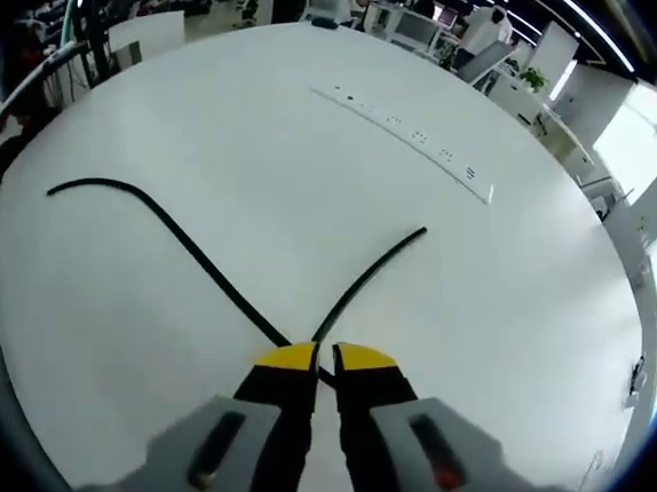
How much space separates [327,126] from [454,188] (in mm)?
160

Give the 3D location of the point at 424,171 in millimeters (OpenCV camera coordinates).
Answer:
(105, -82, 243)

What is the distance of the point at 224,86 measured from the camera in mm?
262

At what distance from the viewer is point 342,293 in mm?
160

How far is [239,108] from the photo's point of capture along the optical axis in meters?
0.238

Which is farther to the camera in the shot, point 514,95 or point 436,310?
point 514,95

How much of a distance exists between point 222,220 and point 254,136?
10.3 centimetres

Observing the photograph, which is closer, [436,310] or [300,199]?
[436,310]

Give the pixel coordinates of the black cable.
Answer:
(192, 252)

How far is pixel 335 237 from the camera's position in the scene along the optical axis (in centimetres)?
18.0

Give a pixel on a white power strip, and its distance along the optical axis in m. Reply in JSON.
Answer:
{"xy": [411, 134], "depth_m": 0.276}

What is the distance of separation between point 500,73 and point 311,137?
275.8 centimetres

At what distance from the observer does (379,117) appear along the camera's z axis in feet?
0.921

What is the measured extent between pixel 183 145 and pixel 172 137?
0.98 inches

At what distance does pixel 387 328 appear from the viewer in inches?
6.05

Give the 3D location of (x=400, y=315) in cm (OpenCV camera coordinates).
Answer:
(5.0, 4.9, 16.0)

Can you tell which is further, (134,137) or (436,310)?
(134,137)

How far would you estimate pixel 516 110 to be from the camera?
5.459 ft

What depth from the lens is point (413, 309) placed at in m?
0.164
